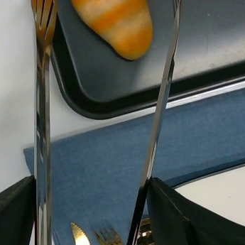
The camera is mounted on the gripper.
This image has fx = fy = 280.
how much distance between gripper fingers and the black tray seen at 214,55
Reply in plain English.
The distance from the fingertips to the black tray seen at 214,55 is 19.0 centimeters.
